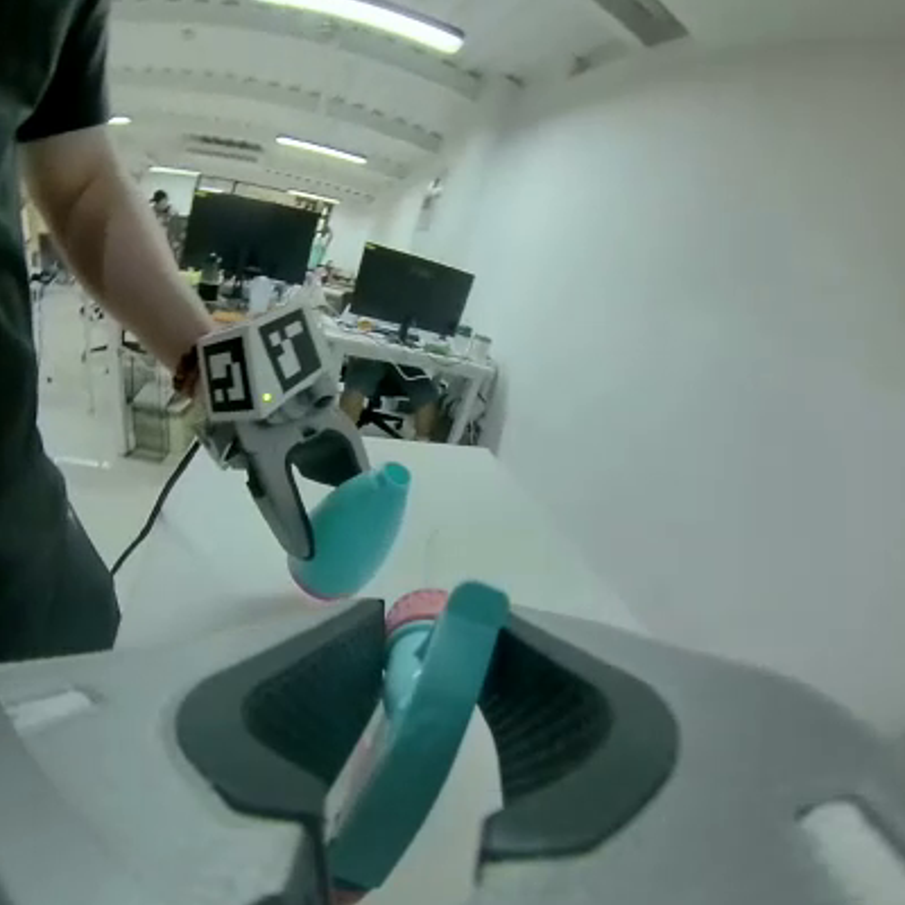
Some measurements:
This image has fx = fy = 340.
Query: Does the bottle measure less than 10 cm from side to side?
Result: yes
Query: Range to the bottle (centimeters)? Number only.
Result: 25.4
